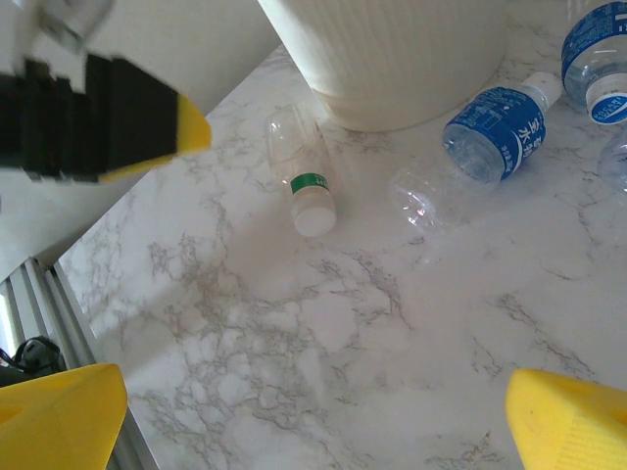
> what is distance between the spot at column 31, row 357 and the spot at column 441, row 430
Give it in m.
0.453 meters
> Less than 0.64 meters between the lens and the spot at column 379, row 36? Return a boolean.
true
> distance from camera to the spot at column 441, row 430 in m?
0.236 meters
